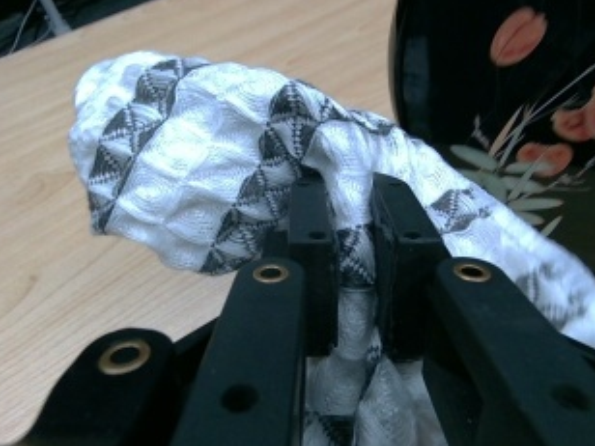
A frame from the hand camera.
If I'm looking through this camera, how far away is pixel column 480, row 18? 132 mm from the camera.
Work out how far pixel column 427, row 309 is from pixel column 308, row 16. Looks like 352 mm.
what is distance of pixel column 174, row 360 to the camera Its depth is about 64 mm.
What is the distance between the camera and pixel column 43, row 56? 363 mm from the camera.
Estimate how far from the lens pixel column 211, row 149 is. Maybe 103 mm.
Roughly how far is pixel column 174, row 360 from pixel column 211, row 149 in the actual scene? 55 mm
